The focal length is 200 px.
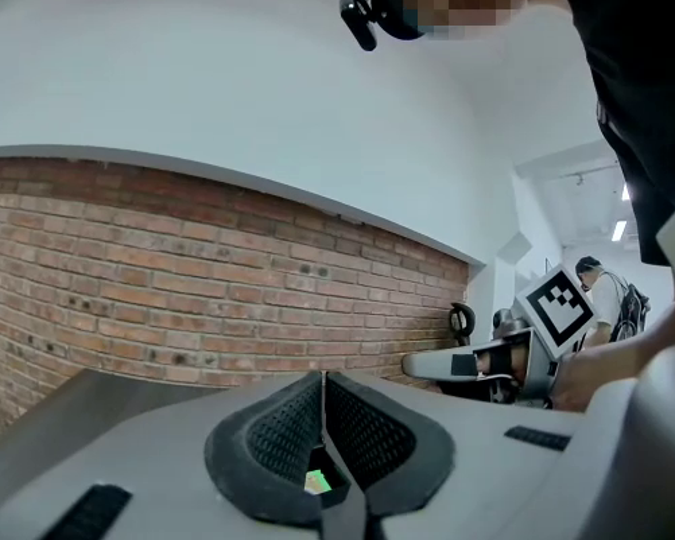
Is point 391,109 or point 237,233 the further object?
point 391,109

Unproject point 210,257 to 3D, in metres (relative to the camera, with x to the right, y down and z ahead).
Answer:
(-0.400, -0.039, 0.573)

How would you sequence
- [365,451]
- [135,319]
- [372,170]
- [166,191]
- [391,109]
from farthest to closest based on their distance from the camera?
[391,109]
[372,170]
[166,191]
[135,319]
[365,451]

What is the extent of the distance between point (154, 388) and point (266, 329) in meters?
0.407

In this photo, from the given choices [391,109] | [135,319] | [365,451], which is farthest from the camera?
[391,109]

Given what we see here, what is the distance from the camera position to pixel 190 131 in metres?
0.427

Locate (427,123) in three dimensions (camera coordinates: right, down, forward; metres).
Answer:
(0.510, -0.810, 0.941)

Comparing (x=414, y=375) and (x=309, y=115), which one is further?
(x=309, y=115)

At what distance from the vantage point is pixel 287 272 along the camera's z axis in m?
0.695

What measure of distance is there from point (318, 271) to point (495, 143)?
5.421 ft

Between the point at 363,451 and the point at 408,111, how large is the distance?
1.259 meters

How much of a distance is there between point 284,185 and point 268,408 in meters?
0.605

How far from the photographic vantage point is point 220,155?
0.472 m

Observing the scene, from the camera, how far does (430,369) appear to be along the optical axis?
0.178 meters

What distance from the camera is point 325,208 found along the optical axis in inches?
27.94

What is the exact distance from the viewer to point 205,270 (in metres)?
0.562

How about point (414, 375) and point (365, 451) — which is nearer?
point (365, 451)

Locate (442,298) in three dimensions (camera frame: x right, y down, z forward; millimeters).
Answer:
(612, 163, 1114)

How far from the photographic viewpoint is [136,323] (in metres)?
0.442

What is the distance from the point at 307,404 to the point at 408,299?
0.968 m

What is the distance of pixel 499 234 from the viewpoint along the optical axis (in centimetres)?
109.8

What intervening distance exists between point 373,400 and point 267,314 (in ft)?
2.096

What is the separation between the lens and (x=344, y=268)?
2.647 feet
